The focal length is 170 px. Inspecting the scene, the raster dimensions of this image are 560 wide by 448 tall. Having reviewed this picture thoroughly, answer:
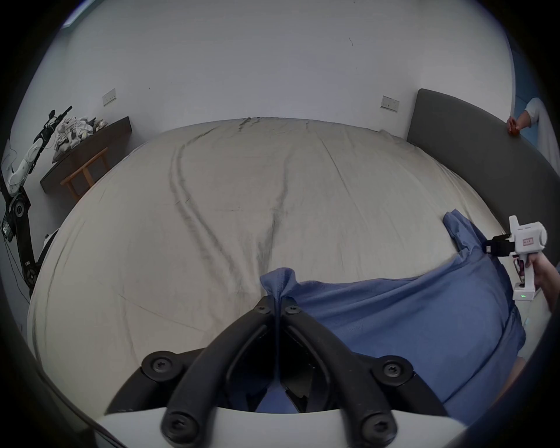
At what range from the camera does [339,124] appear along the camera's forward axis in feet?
3.229

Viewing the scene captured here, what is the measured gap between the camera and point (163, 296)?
17.7cm

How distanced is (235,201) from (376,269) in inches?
11.00

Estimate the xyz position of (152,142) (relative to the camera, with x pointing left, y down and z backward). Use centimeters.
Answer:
(74.5, -48.1, -70.7)

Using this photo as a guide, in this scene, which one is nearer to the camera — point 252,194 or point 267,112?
point 252,194

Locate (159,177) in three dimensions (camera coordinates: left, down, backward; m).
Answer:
(0.363, -0.143, -0.402)

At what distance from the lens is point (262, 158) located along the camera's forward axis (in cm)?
46.4

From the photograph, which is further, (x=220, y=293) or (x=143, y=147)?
(x=143, y=147)

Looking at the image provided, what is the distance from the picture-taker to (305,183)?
1.220 ft

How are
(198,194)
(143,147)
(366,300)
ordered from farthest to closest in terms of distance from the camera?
(143,147), (198,194), (366,300)

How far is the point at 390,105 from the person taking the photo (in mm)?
863

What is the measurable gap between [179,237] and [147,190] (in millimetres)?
245

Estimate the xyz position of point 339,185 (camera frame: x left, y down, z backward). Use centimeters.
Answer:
(-14.2, -9.4, -37.4)

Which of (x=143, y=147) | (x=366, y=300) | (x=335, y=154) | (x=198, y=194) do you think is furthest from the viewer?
(x=143, y=147)

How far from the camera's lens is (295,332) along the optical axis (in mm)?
69

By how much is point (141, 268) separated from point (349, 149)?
729 mm

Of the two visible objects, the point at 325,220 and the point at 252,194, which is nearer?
the point at 325,220

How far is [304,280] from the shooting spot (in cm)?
20.9

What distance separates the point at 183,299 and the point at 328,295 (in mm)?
182

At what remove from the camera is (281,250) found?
24.2 centimetres

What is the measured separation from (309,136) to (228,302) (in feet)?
2.310

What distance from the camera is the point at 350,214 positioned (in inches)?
11.94

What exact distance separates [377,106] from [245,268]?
1.389 m
